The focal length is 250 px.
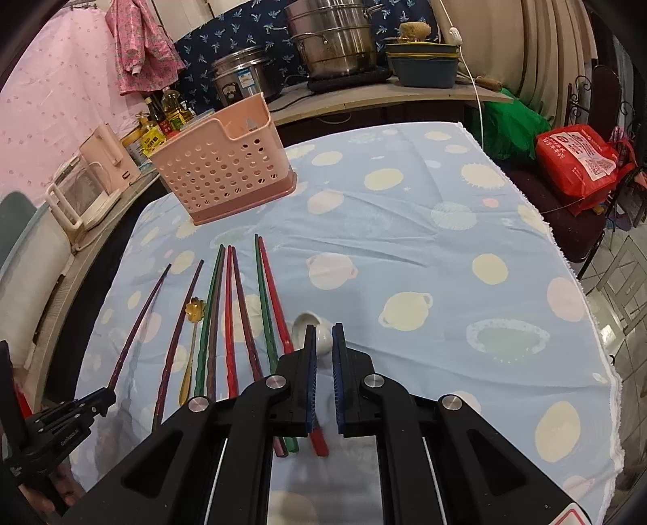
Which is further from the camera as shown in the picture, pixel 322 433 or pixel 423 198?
pixel 423 198

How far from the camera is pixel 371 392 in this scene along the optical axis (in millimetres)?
68

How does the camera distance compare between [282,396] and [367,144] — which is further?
[367,144]

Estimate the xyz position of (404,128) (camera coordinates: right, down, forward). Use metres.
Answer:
(0.151, -0.272, 0.403)

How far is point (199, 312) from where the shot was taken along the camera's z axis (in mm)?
241

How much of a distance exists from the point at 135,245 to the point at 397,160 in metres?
0.527

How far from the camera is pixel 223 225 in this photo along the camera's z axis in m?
0.343

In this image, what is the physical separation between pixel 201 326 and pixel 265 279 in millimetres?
86

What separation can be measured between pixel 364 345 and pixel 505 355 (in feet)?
0.359

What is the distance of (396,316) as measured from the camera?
0.188 m

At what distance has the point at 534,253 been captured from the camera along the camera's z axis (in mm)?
179

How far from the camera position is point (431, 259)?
21.0 cm

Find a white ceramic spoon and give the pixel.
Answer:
[324,342]

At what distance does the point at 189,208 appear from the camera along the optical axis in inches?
13.91

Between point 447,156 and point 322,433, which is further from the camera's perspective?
point 447,156

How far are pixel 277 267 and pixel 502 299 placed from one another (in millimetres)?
214

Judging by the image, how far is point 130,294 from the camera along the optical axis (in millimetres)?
316

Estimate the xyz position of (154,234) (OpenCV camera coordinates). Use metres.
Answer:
(-0.342, -0.075, 0.416)
